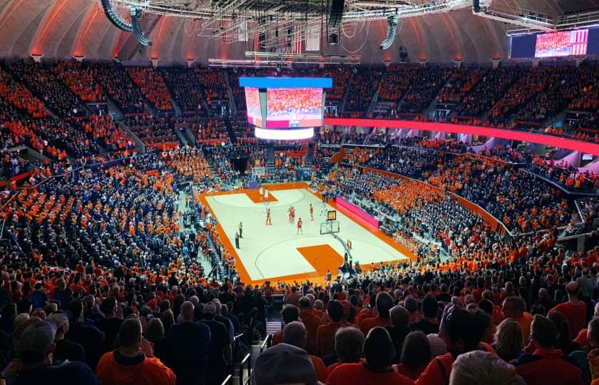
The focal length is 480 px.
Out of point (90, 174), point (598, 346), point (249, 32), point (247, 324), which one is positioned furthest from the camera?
point (249, 32)

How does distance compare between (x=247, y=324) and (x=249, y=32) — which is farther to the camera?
(x=249, y=32)

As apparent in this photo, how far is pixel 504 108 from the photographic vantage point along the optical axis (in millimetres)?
39219

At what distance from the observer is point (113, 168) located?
34.2 metres

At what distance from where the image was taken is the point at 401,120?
44625 millimetres

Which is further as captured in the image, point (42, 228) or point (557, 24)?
point (557, 24)

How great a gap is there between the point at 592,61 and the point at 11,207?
41.6 m

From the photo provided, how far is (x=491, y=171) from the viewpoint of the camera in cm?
3238

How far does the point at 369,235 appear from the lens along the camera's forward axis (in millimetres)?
28469

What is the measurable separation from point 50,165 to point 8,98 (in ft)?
27.1

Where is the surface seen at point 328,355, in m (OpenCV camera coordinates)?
(0.36, 2.01, 5.88)

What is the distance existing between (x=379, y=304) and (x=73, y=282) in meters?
8.57

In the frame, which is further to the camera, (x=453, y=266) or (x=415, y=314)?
(x=453, y=266)

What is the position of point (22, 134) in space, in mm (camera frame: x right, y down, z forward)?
(-17824, -3739, 30594)

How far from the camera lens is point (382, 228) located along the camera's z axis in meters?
28.8

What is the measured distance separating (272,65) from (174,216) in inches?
982

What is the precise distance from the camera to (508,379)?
2.40 m

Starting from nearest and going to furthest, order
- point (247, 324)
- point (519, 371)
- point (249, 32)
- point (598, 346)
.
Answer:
point (519, 371)
point (598, 346)
point (247, 324)
point (249, 32)

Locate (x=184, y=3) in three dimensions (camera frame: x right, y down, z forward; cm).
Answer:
(-757, -1245, 3127)

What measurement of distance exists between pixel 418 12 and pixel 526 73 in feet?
53.3

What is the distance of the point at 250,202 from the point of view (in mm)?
35938

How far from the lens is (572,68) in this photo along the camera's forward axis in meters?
38.1

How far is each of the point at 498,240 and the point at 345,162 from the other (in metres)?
21.4
